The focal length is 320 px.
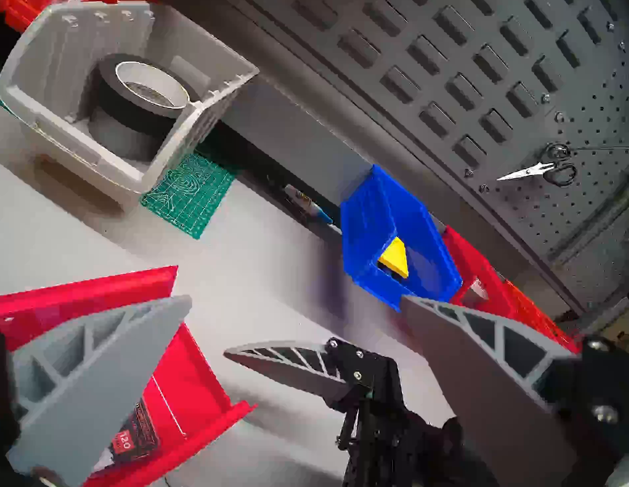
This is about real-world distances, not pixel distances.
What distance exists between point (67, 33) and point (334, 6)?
0.992 ft

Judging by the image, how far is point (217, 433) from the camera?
0.163 metres

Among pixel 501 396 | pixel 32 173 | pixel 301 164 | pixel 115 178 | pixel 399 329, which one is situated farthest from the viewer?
pixel 399 329

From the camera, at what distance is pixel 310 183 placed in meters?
0.469

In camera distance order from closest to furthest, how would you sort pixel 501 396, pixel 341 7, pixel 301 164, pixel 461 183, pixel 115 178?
pixel 501 396 → pixel 115 178 → pixel 341 7 → pixel 301 164 → pixel 461 183

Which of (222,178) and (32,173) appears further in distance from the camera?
(222,178)

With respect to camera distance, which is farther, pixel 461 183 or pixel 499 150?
pixel 461 183

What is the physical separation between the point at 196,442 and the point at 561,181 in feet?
1.778

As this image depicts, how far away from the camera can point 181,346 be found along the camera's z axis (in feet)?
0.785

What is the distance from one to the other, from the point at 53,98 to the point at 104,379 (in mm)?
305

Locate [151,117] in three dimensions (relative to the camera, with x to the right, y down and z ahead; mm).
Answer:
(-149, -115, 270)

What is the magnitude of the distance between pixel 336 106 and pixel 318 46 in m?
0.086

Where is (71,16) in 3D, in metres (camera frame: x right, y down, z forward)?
(-0.195, -0.180, 0.199)

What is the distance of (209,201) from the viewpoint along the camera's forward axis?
0.412 m

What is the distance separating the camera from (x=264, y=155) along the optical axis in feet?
1.496

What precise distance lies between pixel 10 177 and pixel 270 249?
0.299 m

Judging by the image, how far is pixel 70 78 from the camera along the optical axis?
244 millimetres

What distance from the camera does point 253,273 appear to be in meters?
0.382

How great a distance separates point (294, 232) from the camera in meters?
0.510

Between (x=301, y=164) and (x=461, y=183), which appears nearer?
(x=301, y=164)

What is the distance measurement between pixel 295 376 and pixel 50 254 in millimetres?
212

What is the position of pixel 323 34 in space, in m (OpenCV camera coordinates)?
(0.014, -0.265, 0.378)

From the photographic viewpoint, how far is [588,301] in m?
0.628
